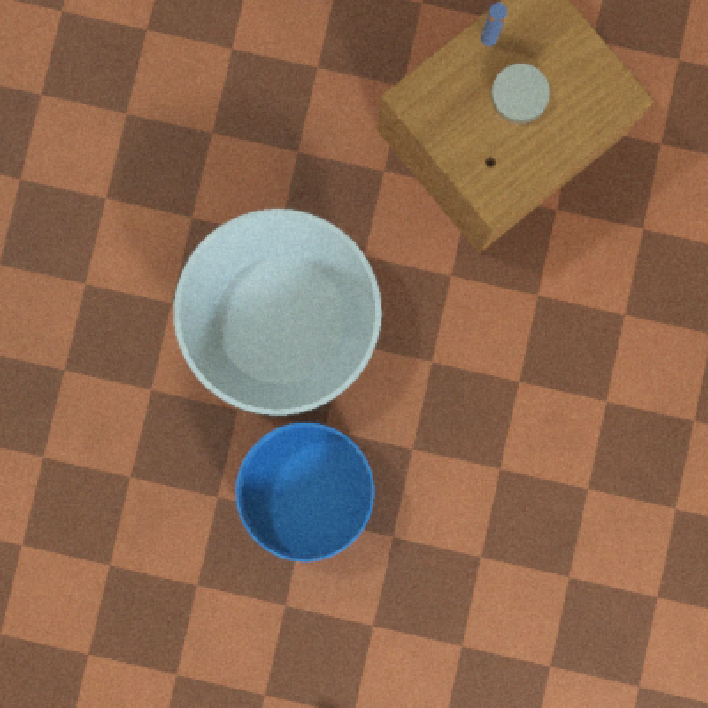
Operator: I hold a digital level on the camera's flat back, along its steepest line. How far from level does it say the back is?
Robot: 5 degrees
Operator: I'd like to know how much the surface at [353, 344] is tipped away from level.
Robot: 68 degrees
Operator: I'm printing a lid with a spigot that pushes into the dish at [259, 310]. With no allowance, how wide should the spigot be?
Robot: 4 inches
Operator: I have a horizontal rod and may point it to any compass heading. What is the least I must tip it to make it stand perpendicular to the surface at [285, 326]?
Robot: 90 degrees
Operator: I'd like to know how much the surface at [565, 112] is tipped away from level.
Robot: 0 degrees
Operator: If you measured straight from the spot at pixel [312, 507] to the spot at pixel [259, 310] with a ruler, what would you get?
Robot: 4 inches
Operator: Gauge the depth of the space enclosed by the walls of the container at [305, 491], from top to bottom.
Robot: 1 inch
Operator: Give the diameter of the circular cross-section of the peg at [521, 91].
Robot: 1 inch
